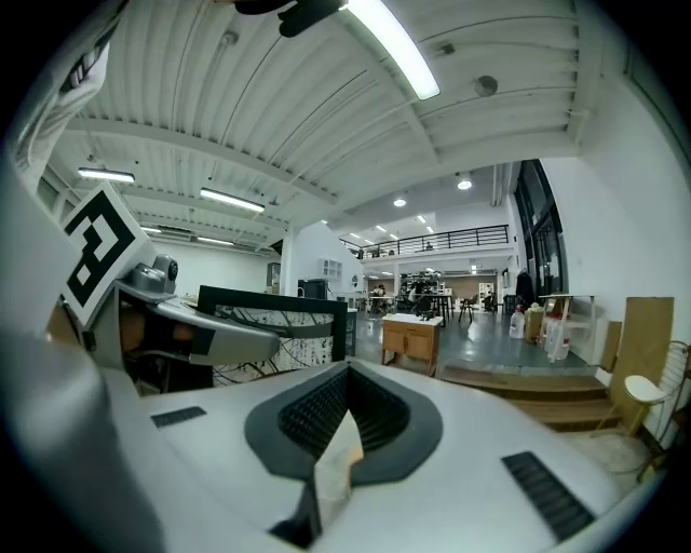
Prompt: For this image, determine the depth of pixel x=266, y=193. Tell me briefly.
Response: 2.74 m or so.

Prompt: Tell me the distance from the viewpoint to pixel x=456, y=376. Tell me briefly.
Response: Estimated at 1.36 m.

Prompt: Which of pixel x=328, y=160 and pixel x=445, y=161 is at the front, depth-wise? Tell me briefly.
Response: That would be pixel x=445, y=161.

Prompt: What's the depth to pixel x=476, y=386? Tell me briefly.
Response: Roughly 1.12 m from the viewpoint.

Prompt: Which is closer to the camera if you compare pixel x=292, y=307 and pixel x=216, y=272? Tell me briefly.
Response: Going with pixel x=292, y=307.

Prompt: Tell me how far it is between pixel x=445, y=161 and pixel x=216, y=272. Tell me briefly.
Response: The distance is about 6.10 m.

